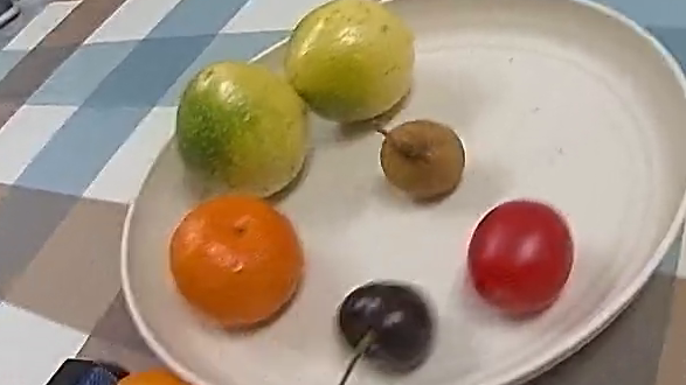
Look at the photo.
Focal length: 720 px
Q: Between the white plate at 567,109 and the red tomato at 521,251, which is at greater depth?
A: white plate
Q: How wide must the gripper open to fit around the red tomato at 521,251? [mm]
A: 28
